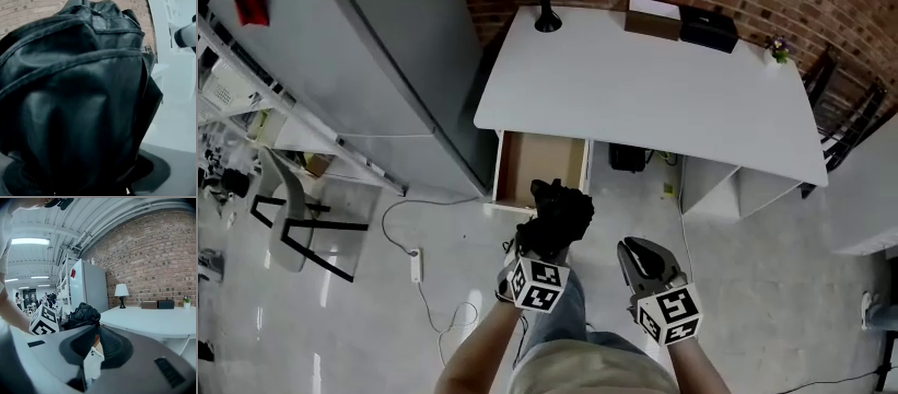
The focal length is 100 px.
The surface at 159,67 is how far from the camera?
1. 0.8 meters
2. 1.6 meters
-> 1. 0.8 meters
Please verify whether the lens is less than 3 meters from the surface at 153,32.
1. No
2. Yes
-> 2. Yes
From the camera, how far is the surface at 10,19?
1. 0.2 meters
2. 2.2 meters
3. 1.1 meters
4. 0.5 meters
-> 4. 0.5 meters
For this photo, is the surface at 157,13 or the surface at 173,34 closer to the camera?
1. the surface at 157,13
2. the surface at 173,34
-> 1. the surface at 157,13
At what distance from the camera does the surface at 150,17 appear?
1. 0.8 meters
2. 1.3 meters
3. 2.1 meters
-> 2. 1.3 meters
